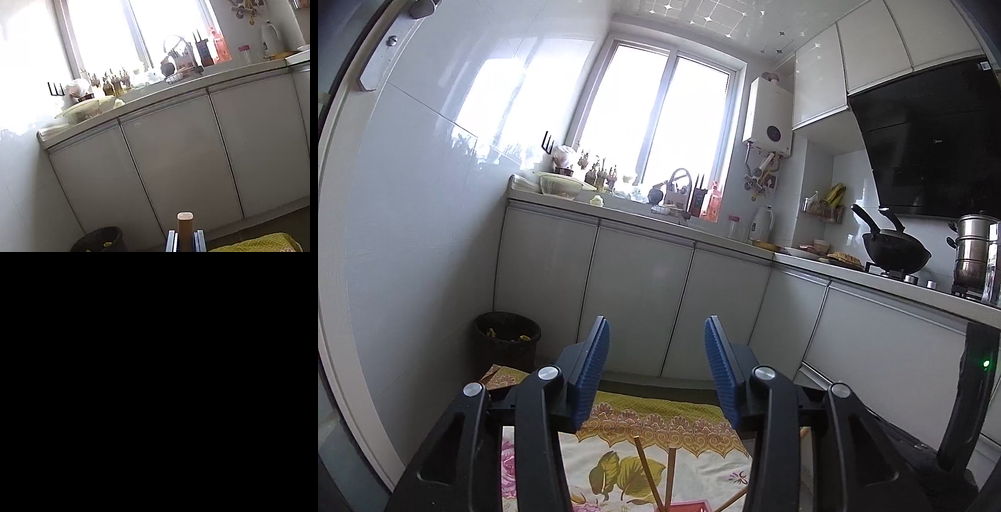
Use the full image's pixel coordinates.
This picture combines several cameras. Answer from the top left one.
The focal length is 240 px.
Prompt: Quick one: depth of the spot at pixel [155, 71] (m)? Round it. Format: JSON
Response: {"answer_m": 1.6}

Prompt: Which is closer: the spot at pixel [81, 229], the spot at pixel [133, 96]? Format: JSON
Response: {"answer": "spot at pixel [81, 229]"}

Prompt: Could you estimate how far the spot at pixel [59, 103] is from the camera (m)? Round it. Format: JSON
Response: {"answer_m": 1.4}

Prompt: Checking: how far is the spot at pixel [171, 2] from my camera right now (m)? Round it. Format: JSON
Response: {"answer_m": 1.6}

